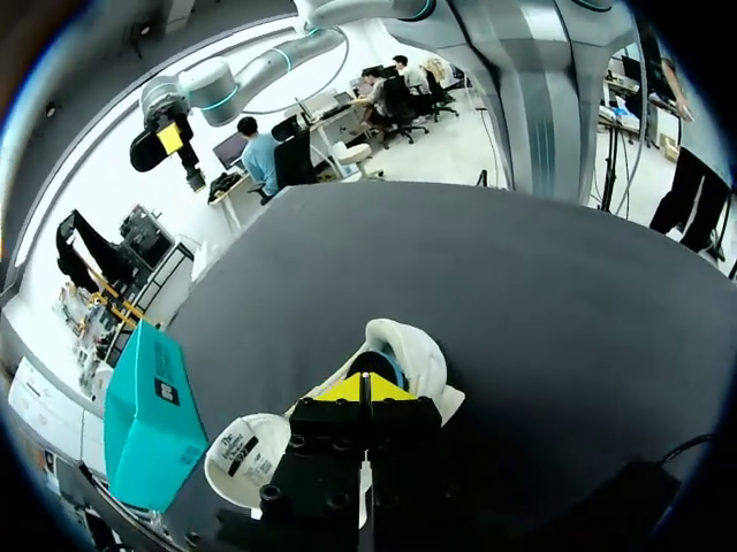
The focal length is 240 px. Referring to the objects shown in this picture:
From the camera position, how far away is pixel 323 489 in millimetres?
47

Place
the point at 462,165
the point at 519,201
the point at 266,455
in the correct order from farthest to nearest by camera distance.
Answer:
the point at 462,165
the point at 519,201
the point at 266,455

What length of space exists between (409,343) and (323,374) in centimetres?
18.3

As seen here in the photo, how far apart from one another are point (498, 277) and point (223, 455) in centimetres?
32.7

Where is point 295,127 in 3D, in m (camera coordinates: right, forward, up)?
(-0.553, 1.552, 1.201)

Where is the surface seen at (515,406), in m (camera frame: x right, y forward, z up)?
(0.141, 0.178, -0.119)

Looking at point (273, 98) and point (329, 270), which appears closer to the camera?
point (329, 270)

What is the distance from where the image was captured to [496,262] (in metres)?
0.289

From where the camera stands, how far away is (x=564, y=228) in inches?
10.52

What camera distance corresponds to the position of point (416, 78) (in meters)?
2.729

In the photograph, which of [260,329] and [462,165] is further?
[462,165]

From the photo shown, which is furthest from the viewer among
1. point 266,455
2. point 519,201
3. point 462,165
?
point 462,165

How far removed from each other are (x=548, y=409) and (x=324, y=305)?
33.2cm

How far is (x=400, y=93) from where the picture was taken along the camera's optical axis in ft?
8.206

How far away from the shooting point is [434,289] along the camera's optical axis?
30.7 cm

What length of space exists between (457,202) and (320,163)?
3407mm

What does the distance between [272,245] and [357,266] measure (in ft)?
1.027

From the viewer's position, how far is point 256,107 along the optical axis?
7.569 feet

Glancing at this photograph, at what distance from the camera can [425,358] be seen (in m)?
0.151

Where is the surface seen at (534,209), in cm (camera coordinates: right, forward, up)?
(27.2, 31.3, 11.7)

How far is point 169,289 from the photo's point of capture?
7.366 feet

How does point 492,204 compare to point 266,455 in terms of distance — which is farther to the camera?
point 492,204

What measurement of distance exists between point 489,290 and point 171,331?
868mm
